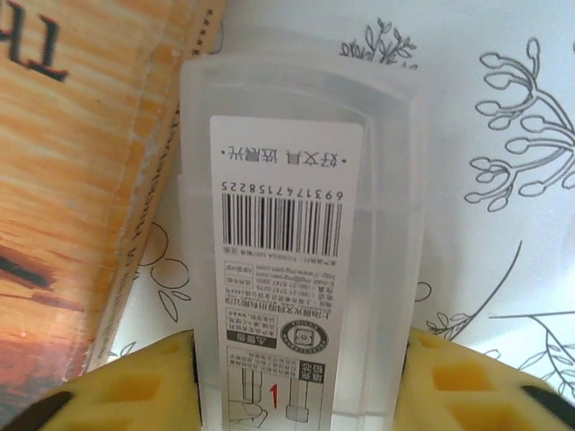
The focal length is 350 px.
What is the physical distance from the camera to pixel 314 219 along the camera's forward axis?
6.2cm

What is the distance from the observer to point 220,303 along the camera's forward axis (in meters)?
0.07

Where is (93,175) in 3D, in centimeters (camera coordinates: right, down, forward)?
(-3.3, -0.7, 5.9)

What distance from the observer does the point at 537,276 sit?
8.6 centimetres

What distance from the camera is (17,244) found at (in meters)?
0.06

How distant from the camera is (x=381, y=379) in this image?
0.07 m

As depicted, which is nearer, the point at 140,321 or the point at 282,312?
the point at 282,312

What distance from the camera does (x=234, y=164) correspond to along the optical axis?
0.199 ft

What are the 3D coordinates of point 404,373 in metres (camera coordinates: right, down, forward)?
(0.024, 0.032, 0.071)

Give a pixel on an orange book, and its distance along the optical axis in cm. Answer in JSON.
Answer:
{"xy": [73, 180], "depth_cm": 5.9}

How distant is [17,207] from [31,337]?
2.9cm

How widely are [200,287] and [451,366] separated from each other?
0.175ft

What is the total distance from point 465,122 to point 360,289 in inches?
1.62

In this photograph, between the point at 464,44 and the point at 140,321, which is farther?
the point at 140,321

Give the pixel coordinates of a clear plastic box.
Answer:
(296, 162)

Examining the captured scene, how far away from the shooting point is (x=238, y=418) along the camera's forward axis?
0.08 metres

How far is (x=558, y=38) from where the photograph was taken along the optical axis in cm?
6.7
